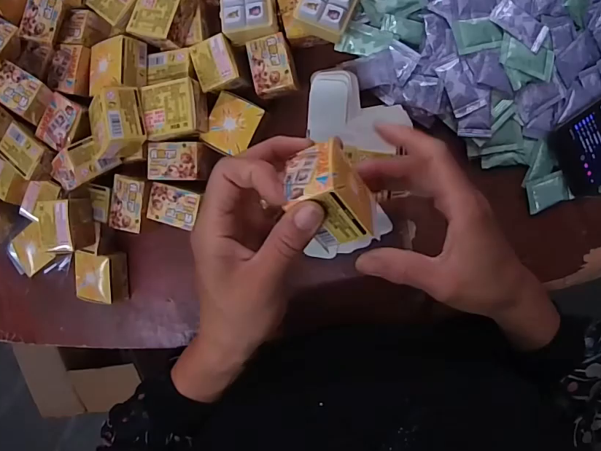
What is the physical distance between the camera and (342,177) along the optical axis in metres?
0.266

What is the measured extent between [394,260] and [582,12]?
306 millimetres

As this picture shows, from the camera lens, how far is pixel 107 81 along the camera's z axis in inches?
13.87

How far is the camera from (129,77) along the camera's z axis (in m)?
0.358

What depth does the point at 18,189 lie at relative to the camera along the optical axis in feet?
1.270

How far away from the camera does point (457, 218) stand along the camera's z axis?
0.280 metres

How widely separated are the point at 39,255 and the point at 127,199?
132 mm

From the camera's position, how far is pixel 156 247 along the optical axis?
1.427 ft

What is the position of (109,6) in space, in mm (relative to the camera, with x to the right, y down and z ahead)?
(-181, -196, 353)

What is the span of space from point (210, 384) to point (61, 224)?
0.187m

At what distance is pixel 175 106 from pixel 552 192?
0.356 metres

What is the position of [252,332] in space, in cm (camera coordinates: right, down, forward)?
(-3.0, 6.8, 27.4)

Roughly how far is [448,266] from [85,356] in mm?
976

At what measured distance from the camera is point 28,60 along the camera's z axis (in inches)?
13.72

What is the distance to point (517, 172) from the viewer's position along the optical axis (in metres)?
0.389

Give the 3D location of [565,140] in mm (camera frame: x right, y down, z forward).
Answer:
(252, -72, 366)

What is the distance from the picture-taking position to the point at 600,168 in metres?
0.365
